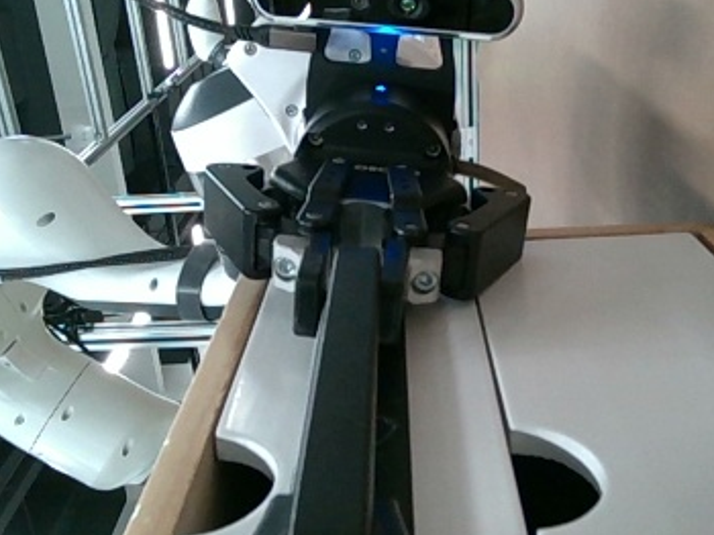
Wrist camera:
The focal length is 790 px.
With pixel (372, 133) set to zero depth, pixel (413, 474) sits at -0.112 m.
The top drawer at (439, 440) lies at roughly 0.203 m from the camera.
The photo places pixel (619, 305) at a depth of 0.268 m.
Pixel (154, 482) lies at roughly 0.199 m from the camera.
